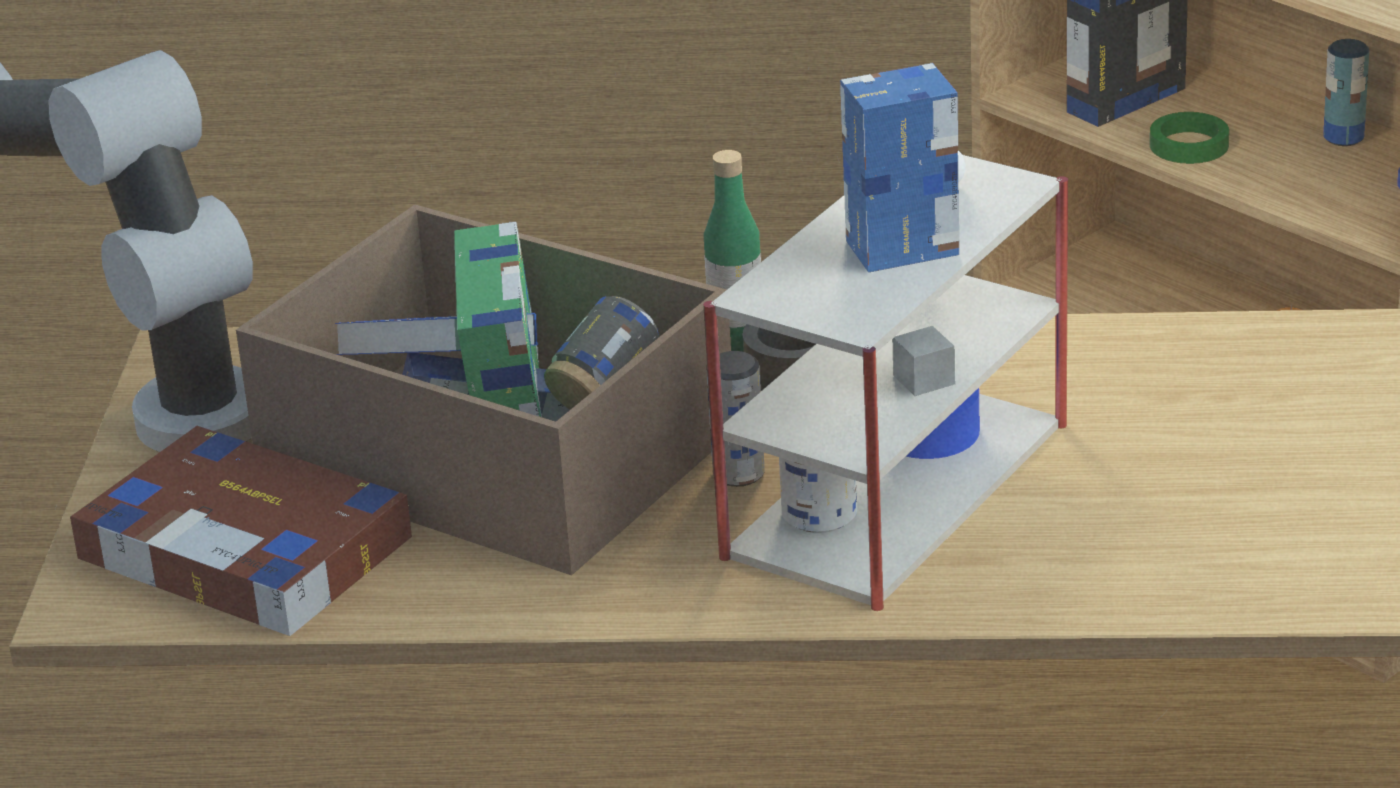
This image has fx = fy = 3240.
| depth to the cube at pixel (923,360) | 3.12 metres |
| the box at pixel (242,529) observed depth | 3.18 metres |
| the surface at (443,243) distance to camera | 3.48 metres |
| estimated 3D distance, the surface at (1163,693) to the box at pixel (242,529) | 1.56 metres |
